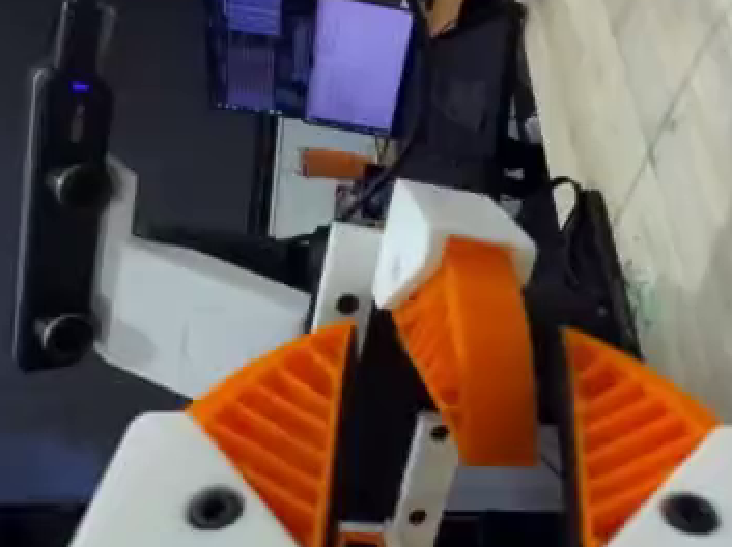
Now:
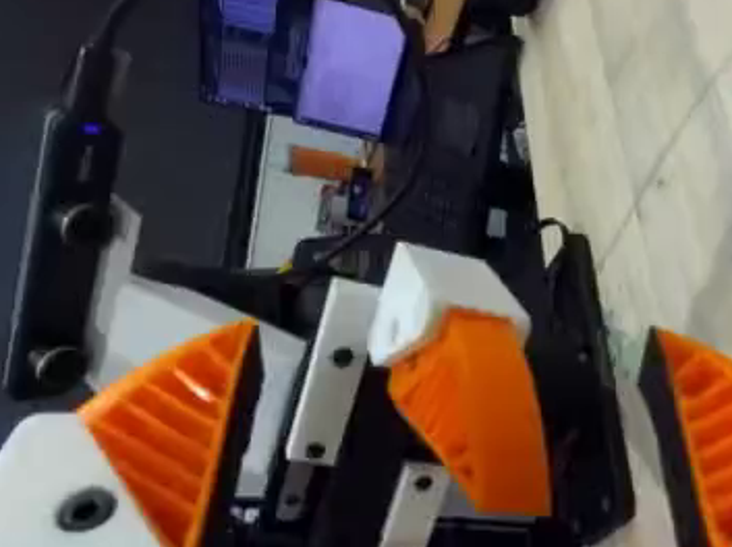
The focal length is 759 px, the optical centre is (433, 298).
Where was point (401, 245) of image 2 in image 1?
[400, 182]
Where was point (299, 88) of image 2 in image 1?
[308, 89]
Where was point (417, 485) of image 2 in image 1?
[433, 436]
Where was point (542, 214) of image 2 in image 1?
[553, 173]
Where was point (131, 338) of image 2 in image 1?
[137, 305]
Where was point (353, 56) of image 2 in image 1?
[360, 53]
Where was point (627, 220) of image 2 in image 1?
[641, 170]
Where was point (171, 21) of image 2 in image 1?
[178, 33]
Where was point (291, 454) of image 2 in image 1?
hidden
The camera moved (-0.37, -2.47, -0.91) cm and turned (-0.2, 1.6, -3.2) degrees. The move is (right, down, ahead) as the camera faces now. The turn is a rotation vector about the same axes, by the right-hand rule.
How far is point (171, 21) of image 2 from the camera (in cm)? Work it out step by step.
In image 1: (178, 33)
Lens distortion: small
With the camera's turn undone = (178, 33) rotated by (0.2, -1.6, 3.2) degrees = (169, 13)
Parallax in y = 13 - 21 = -8 px, too small to triangulate
Estimated depth ≈ 256.3 cm
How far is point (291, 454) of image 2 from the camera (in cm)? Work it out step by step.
In image 1: hidden, so can't triangulate
Estimated depth ≈ 29.0 cm
